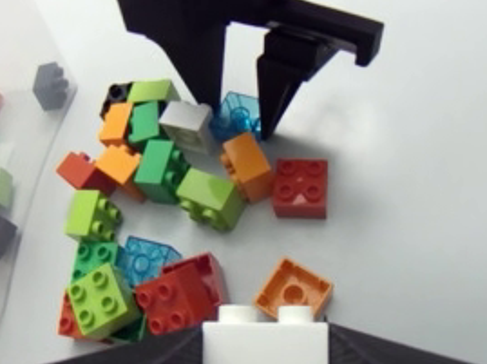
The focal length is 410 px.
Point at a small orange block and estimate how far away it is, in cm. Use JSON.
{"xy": [241, 158], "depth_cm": 24.1}
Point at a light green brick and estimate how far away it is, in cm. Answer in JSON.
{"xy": [93, 212], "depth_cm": 24.5}
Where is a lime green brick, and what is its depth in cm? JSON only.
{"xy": [210, 200], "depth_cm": 23.4}
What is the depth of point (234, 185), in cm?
23.6
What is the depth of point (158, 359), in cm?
6.8
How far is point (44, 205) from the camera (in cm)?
29.3
